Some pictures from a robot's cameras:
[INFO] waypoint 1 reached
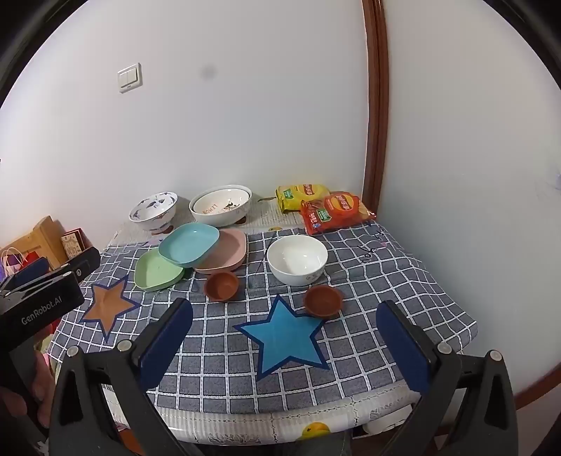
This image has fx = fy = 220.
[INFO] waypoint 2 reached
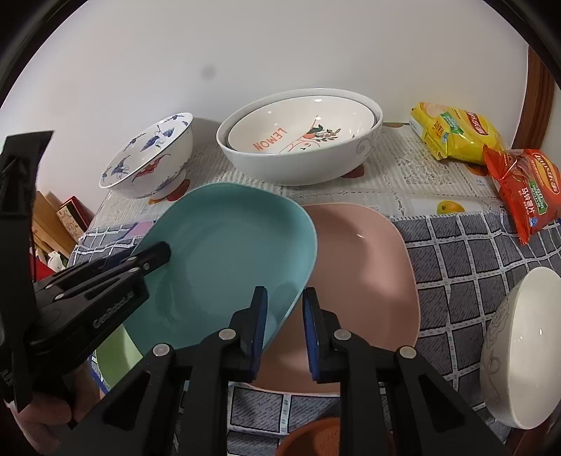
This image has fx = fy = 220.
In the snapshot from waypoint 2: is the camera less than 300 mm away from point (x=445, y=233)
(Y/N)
Y
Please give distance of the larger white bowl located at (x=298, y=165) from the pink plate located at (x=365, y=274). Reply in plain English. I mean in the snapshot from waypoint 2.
Between the larger white bowl located at (x=298, y=165) and the pink plate located at (x=365, y=274), the distance is 107 mm.
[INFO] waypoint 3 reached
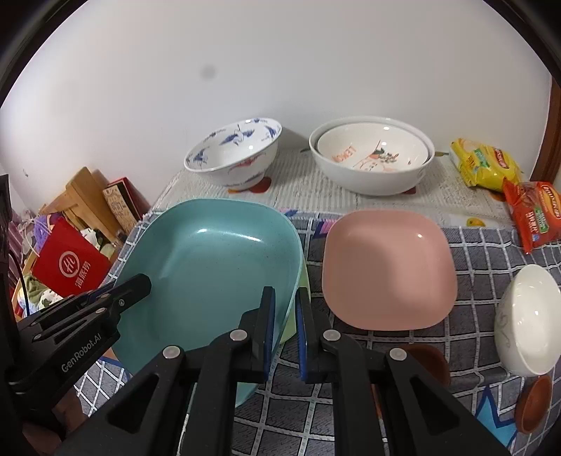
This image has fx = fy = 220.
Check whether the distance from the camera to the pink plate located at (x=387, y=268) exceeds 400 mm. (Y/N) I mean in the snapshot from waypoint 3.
N
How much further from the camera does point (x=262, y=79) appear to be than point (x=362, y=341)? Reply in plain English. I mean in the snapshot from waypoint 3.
From the camera, point (x=262, y=79) is more distant than point (x=362, y=341) by 143 mm.
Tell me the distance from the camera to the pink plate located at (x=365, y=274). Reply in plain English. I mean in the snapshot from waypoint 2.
The camera's distance to the pink plate located at (x=365, y=274) comes out to 162 mm.
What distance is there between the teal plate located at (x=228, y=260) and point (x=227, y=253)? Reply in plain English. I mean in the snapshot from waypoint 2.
The actual distance between the teal plate located at (x=228, y=260) and point (x=227, y=253) is close to 5 mm.
